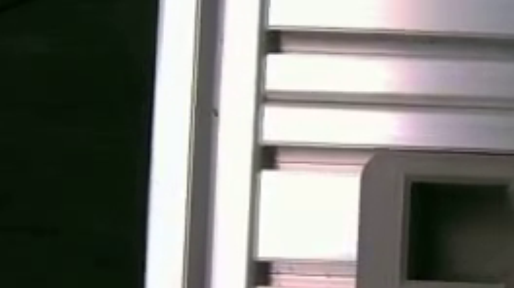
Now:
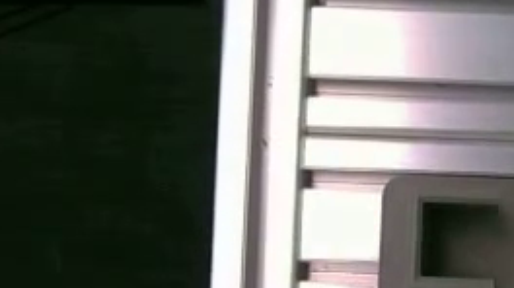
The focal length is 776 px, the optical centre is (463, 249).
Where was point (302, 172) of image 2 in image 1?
[261, 149]
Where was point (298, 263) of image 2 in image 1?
[255, 264]
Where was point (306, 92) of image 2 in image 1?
[266, 48]
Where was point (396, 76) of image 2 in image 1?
[378, 28]
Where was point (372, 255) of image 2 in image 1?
[349, 254]
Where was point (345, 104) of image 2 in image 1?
[315, 63]
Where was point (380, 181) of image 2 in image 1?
[359, 160]
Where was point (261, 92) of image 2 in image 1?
[209, 49]
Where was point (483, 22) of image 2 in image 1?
out of view
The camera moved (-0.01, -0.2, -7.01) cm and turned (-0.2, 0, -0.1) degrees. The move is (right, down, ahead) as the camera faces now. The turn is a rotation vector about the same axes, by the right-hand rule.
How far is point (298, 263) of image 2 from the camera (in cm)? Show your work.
Match in image 1: (255, 264)
Lens distortion: small
Corrected for the turn = (255, 264) rotated by (0.2, 0, 0.1) degrees = (255, 261)
Disparity in x = 255 - 298 = -43 px
Pixels from centre = 255 - 463 = -208 px
Depth = (focal length × move right - pixels from centre × move ahead) / disparity = (776 × (-0.01) - (-208) × (-7.01)) / (-43) = (-7.76 - 1458.08) / (-43) = -1465.84 / (-43) = 34.1 cm
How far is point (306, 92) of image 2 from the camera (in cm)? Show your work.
Match in image 1: (266, 48)
Lens distortion: small
Corrected for the turn = (266, 48) rotated by (0.2, 0, 0.1) degrees = (266, 45)
Disparity in y = 45 - 92 = -47 px
Pixels from centre = 45 - 249 = -204 px
Depth = (focal length × move down - pixels from centre × move ahead) / disparity = (776 × (-0.2) - (-204) × (-7.01)) / (-47) = (-155.2 - 1430.04) / (-47) = -1585.24 / (-47) = 33.7 cm
